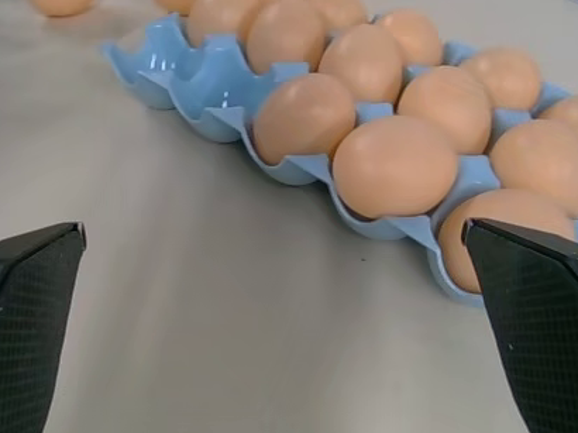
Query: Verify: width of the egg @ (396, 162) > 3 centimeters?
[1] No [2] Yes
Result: [2] Yes
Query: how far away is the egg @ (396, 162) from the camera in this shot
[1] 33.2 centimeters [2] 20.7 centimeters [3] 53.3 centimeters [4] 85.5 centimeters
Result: [2] 20.7 centimeters
